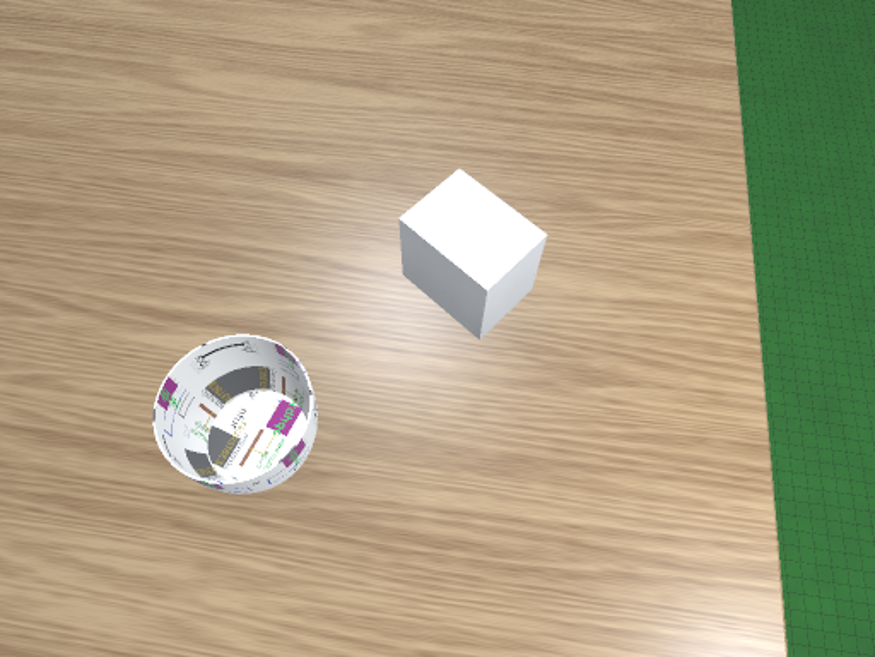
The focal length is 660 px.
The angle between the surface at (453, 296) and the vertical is 0 degrees.
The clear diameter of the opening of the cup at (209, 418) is 0.080 m.
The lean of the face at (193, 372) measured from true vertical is 4 degrees.
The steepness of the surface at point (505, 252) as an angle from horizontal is 0 degrees.
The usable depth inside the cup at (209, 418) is 0.056 m.
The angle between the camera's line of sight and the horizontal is 64 degrees.
